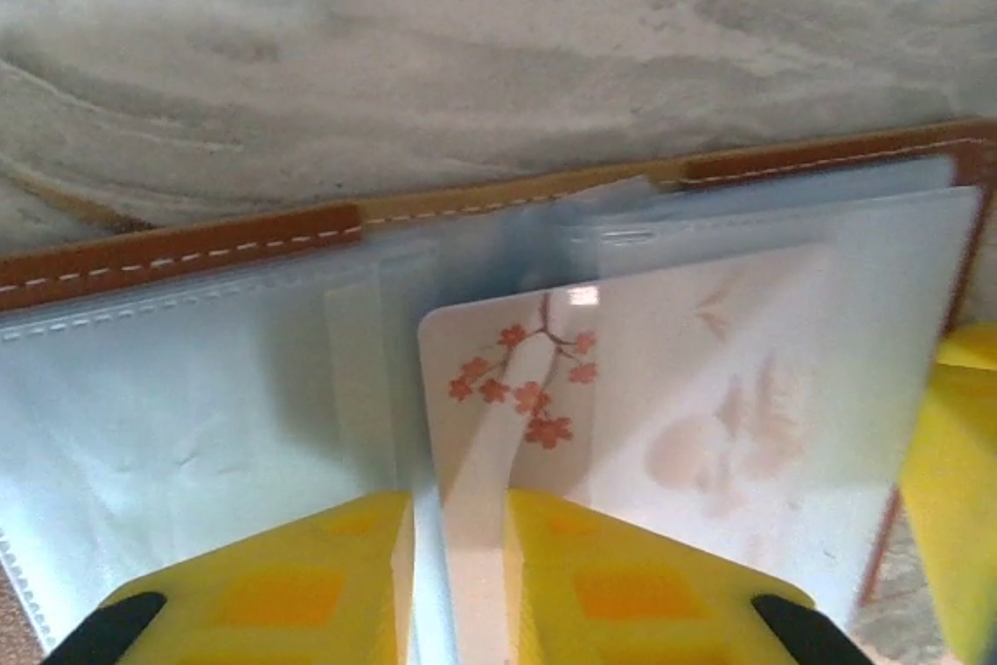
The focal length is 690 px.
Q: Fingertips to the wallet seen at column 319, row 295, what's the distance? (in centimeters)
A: 3.8 cm, roughly.
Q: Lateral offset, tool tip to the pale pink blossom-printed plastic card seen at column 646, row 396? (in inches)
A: 1.0 in right, roughly.
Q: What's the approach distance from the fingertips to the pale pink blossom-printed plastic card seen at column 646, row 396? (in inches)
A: I'd say 0.4 in.
